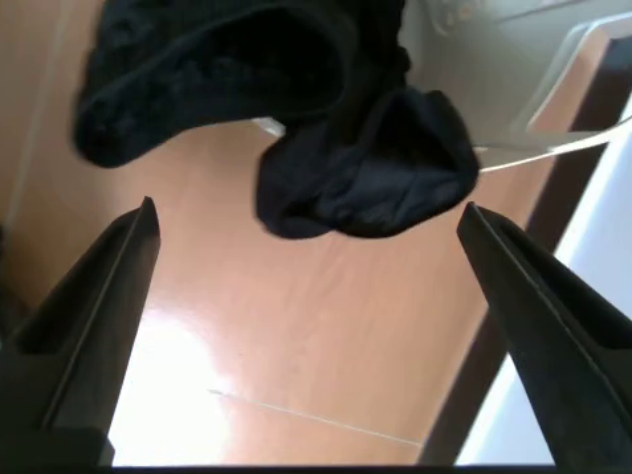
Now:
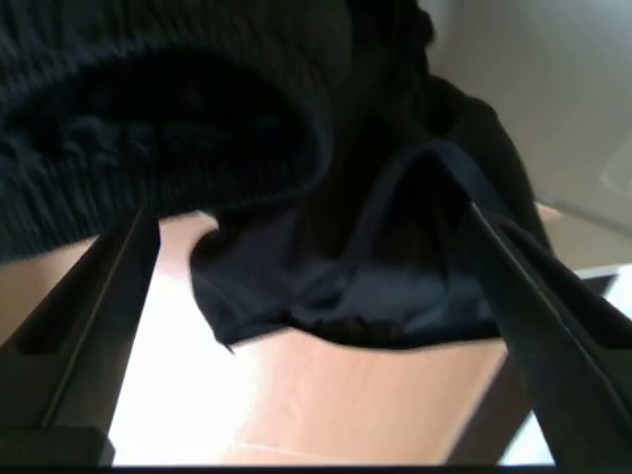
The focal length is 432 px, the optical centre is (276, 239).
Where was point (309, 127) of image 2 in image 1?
[340, 63]
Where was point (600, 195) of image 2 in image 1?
[510, 131]
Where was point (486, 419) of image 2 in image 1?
[466, 380]
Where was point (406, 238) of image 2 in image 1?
[392, 143]
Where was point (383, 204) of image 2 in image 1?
[378, 121]
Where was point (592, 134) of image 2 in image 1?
[508, 103]
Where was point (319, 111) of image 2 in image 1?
[346, 54]
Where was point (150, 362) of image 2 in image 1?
[184, 320]
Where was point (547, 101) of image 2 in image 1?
[483, 91]
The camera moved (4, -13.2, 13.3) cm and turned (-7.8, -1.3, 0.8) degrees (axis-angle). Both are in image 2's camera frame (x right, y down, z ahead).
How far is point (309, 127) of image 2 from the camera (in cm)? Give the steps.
Same point in image 1: (340, 63)
Lens distortion: small
Without the rotation = (340, 63) rotated by (7.8, 1.3, -0.8) degrees = (352, -12)
Shift in y = -12 - 127 = -139 px
Pixels from centre = -12 - 239 = -251 px
Depth = (focal length * move down - pixels from centre * move ahead) / shift = (432 * (-13.2) - (-251) * 13.3) / (-139) = (-5702.4 - (-3338.3)) / (-139) = -2364.1 / (-139) = 17.0 cm
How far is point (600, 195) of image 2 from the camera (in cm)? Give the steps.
Same point in image 1: (510, 131)
Lens distortion: small
Without the rotation = (510, 131) rotated by (7.8, 1.3, -0.8) degrees = (532, 60)
Shift in y = 60 - 195 = -135 px
Pixels from centre = 60 - 239 = -179 px
Depth = (focal length * move down - pixels from centre * move ahead) / shift = (432 * (-13.2) - (-179) * 13.3) / (-135) = (-5702.4 - (-2380.7)) / (-135) = -3321.7 / (-135) = 24.6 cm
